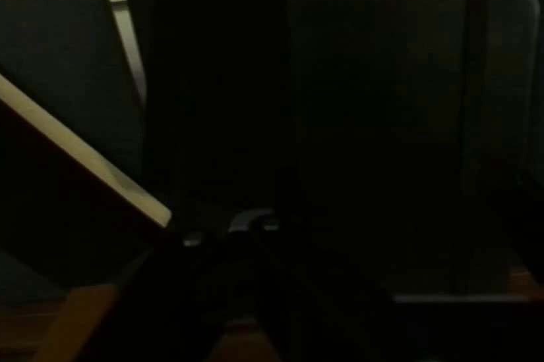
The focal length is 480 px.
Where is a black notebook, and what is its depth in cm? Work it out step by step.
Position in the image: (413, 56)
Opposite edges: (296, 144), (524, 137)
Size in the image = √((524 - 296)² + (144 - 137)²) = 228 px
Physical size ≈ 6.4 cm
Depth = focal length · physical size / size in the image = 480 · 6.4 / 228 = 13.5 cm
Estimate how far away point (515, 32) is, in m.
0.123
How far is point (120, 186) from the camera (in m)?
0.275
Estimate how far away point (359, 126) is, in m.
0.135
